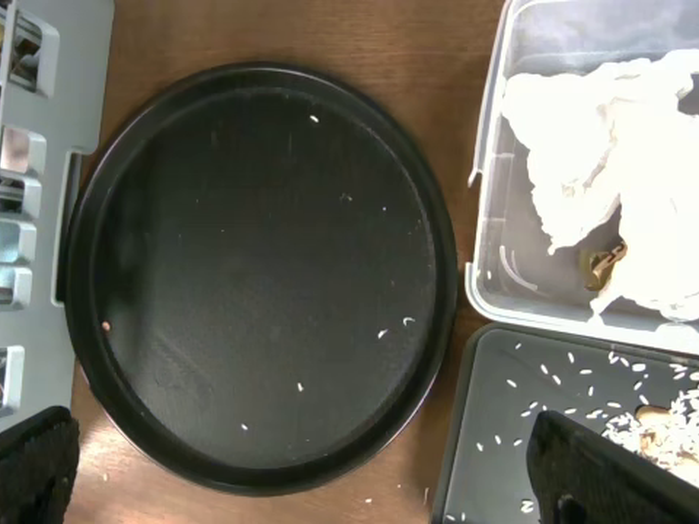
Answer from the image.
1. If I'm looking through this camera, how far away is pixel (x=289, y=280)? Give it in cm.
Approximately 40 cm.
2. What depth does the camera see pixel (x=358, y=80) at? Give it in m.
About 0.39 m from the camera.
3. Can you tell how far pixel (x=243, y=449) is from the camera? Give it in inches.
That's 16 in.
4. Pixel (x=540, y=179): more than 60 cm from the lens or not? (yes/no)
No
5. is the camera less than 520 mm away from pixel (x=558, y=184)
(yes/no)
Yes
